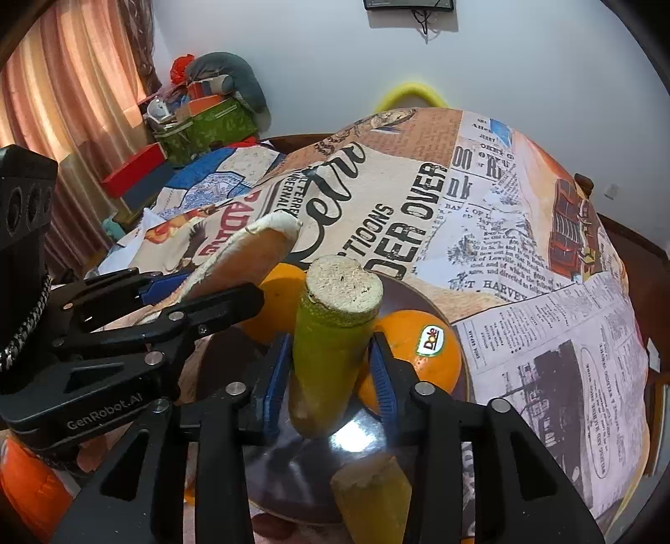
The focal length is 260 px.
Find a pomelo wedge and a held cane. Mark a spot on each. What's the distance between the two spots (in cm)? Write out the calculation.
Pomelo wedge: pixel (247, 259), depth ≈ 11.3 cm
Held cane: pixel (335, 335), depth ≈ 9.4 cm
Difference in the image plane ≈ 4.9 cm
Depth difference = 11.3 − 9.4 = 1.9 cm
Total distance = √(difference in the image plane² + depth difference²) = √(4.9² + 1.9²) = 5.3 cm
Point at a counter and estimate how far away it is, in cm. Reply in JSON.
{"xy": [524, 234], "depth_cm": 23.2}
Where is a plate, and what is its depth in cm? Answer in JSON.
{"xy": [423, 299], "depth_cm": 18.4}
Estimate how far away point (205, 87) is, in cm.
109.7
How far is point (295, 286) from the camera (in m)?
0.175
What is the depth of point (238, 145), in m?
0.902
